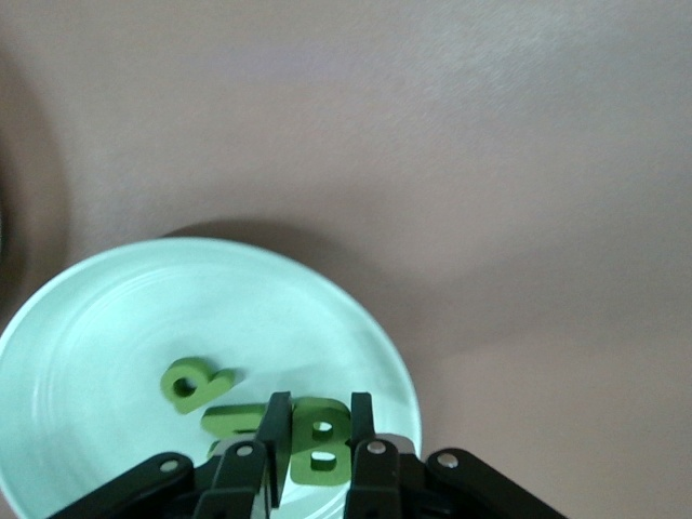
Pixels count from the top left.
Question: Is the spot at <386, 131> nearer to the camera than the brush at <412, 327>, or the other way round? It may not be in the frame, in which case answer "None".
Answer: None

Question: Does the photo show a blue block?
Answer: No.

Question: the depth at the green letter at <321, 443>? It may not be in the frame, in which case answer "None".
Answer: 14.1 cm.

